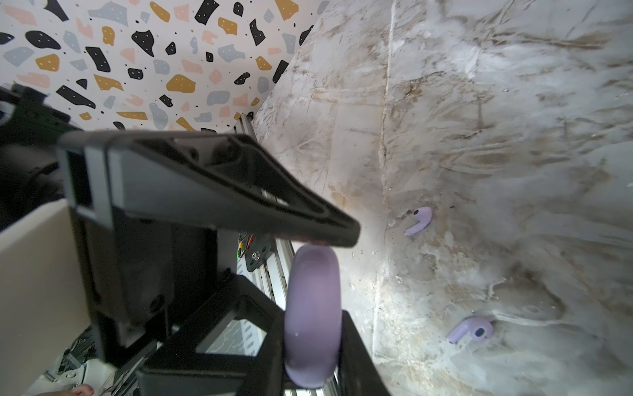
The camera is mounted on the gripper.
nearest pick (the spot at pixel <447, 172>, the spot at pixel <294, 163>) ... The spot at pixel <447, 172>.
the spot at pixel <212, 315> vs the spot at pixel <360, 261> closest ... The spot at pixel <212, 315>.
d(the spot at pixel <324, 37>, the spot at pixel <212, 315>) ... 18.7 inches.
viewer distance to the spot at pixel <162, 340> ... 4.2 inches.
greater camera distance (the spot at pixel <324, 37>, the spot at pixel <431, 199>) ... The spot at pixel <324, 37>.
